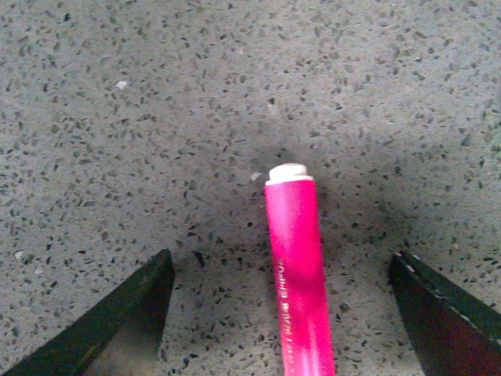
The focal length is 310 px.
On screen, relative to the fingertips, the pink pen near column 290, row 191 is higher.
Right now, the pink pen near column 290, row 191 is 0.029 metres from the gripper tips.
